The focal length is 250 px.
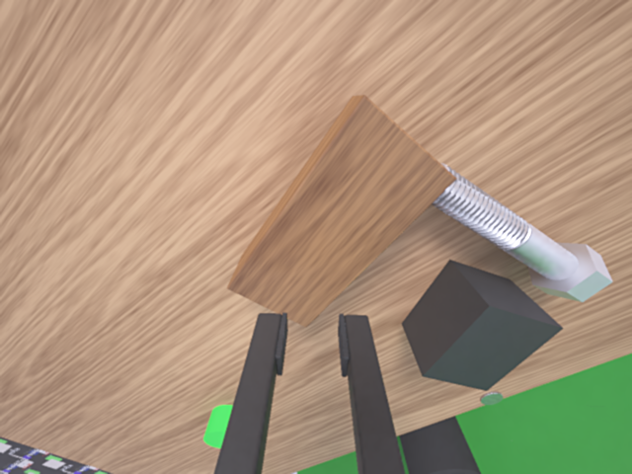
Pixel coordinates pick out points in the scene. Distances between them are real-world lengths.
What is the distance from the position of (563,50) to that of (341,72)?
10.2cm

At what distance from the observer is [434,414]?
270 millimetres

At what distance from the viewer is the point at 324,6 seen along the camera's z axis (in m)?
0.105

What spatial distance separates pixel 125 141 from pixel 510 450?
2.001ft

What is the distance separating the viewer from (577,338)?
21.1cm

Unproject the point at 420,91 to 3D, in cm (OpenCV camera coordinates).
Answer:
(5.1, -7.1, 12.1)

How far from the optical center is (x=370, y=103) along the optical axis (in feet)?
0.303

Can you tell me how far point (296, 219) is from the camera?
11.5cm

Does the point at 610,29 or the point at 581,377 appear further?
the point at 581,377

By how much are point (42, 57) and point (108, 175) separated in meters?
0.055

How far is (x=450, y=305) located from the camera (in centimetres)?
15.7

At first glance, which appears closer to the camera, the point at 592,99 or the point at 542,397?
the point at 592,99

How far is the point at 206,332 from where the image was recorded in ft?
0.665

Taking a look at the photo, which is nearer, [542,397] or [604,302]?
[604,302]

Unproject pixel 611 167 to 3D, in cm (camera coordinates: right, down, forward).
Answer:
(16.8, -3.9, 14.0)

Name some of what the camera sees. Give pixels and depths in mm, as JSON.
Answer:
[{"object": "bolt", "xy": [526, 243], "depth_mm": 134}, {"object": "cylinder", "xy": [217, 426], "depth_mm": 240}, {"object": "block", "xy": [339, 213], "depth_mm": 114}, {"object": "coin", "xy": [491, 398], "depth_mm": 252}]

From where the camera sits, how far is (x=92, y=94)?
0.394ft
